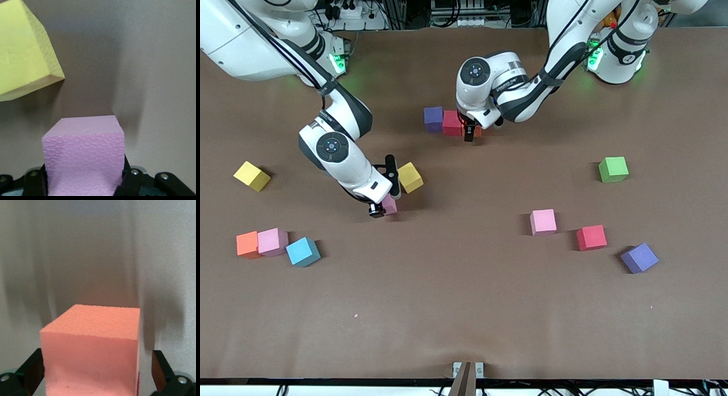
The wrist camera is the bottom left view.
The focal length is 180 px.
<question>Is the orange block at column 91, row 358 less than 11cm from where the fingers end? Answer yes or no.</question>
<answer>yes</answer>
